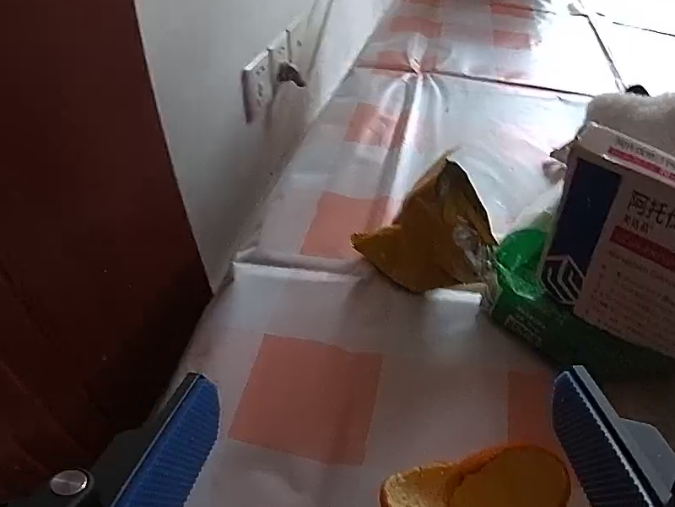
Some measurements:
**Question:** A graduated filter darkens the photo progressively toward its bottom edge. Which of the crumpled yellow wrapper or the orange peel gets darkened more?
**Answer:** The orange peel.

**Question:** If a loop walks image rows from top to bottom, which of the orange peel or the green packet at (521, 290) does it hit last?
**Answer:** The orange peel.

